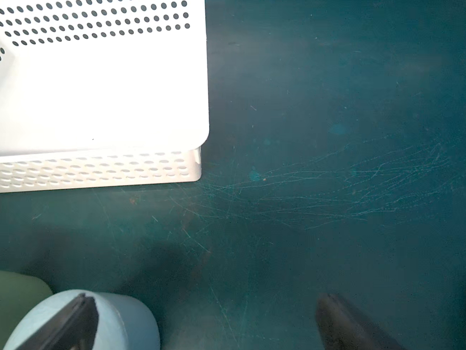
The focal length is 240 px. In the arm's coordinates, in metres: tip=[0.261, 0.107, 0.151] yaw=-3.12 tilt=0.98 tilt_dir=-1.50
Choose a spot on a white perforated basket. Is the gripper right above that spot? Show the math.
White perforated basket: at (75, 102)
Going straight down, the gripper lands at: (215, 321)
Error right in the picture: about -0.201 m
Error up in the picture: about 0.261 m
Picture right, in the arm's axes = (cos(yaw), sin(yaw)) = (cos(-3.12), sin(-3.12)) = (-1.000, -0.022)
Picture up, in the arm's axes = (-sin(yaw), cos(yaw)) = (0.022, -1.000)
Move = error right * picture right + error up * picture up = -0.201 * (-1.000, -0.022) + 0.261 * (0.022, -1.000) = (0.207, -0.257) m
Goal = tip + move = (0.261, 0.107) + (0.207, -0.257) = (0.468, -0.150) m
Distance to move = sqrt(0.207^2 + (-0.257)^2) = 0.330 m
Lined up (within 0.02 m)? 0.330 >= 0.02, so no
